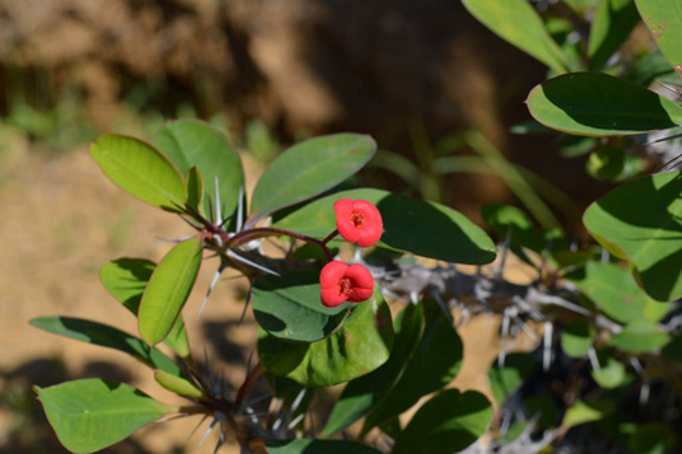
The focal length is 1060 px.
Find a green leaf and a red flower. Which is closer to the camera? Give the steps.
Green leaf: pixel (403, 226), depth ≈ 26.6 cm
Red flower: pixel (345, 283), depth ≈ 24.0 cm
Compare the depths: 24.0 < 26.6
Answer: red flower
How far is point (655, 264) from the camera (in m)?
0.243
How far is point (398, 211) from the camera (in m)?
0.272
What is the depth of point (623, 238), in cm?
24.7
